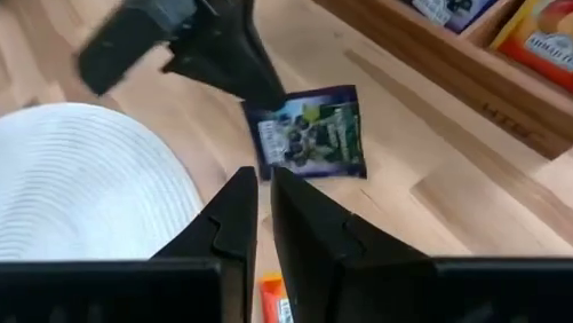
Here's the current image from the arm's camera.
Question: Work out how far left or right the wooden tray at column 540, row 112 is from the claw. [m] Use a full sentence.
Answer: Measured sideways from the fingers, the position of the wooden tray at column 540, row 112 is 0.164 m right.

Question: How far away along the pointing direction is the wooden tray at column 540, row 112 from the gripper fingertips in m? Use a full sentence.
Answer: Moving straight along its axis, the tool tip reaches the level of the wooden tray at column 540, row 112 after 0.101 m.

